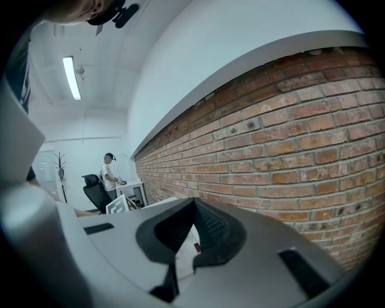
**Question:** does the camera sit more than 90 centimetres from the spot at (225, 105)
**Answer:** No.

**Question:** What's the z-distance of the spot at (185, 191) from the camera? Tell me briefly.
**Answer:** Depth: 72.0 centimetres.

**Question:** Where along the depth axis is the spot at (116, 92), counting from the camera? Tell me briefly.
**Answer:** Approximately 183.1 centimetres.

